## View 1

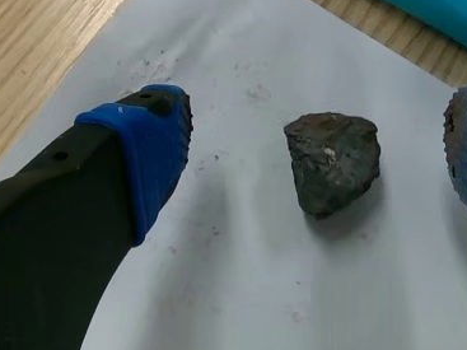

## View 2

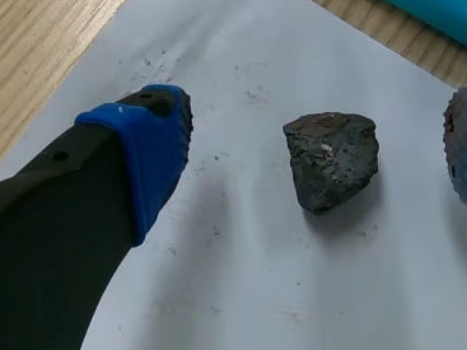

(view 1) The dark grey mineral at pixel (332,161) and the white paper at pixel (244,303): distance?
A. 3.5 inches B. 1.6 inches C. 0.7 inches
B.
